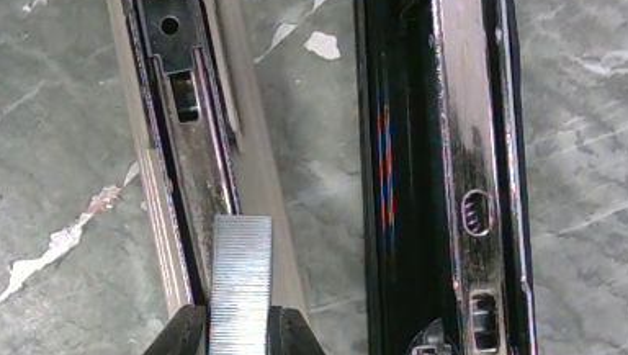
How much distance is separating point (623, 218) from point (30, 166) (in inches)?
6.05

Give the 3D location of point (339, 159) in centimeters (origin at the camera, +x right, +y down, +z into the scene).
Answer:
(0.6, -0.4, 18.4)

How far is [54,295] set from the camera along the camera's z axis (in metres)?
0.18

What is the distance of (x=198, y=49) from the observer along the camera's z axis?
0.16 metres

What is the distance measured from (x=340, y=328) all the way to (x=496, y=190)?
5.6cm

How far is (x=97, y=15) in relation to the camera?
0.18 meters

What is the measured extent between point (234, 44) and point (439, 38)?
5.1cm

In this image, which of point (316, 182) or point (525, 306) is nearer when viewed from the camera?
point (525, 306)

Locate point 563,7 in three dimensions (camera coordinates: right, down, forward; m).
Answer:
(0.062, -0.042, 0.185)

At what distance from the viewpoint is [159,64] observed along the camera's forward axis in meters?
0.16

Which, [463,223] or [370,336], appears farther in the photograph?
[370,336]

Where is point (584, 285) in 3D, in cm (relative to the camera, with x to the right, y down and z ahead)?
(7.0, 2.8, 18.6)

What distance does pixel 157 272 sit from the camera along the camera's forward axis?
0.18 meters

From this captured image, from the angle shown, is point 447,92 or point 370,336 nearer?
point 447,92

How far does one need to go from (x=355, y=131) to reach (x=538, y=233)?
0.05 meters

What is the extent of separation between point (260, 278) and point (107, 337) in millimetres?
62

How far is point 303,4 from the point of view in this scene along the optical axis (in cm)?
18.3

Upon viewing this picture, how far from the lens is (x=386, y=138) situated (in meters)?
0.17

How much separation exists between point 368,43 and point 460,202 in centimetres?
4.7

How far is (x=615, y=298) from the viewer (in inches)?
7.32

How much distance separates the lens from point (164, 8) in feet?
0.52
